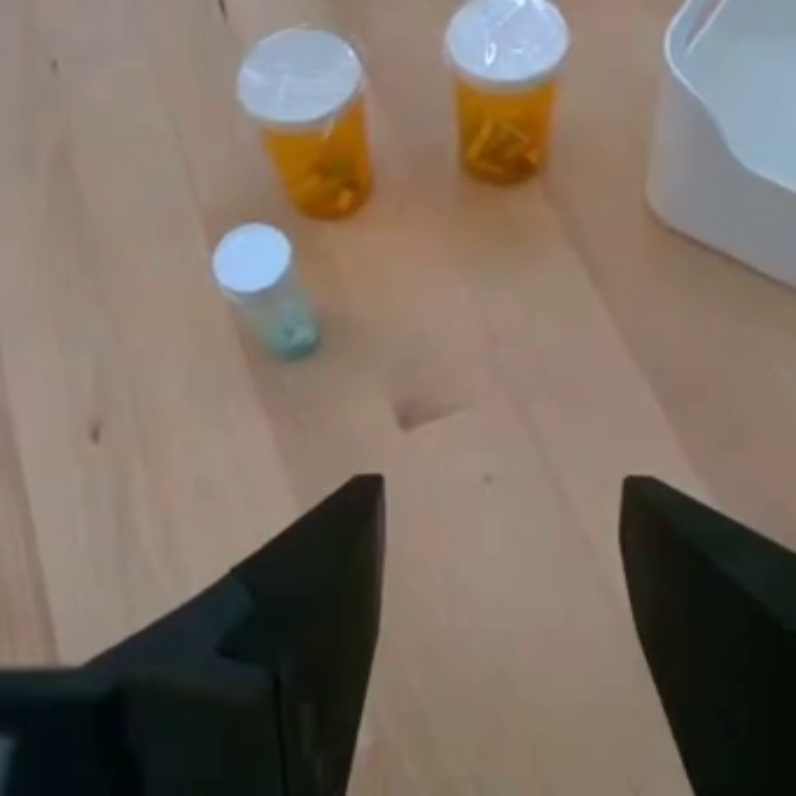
Q1. From the camera's view, which way, right or left, would the gripper need to slide to meet the yellow bottle near 302,68?
A1. left

Q2. After rotating the frame by 180°, which direction from the yellow bottle near 302,68, left or right, would you look to find the yellowish bottle near 505,33?
A2. left

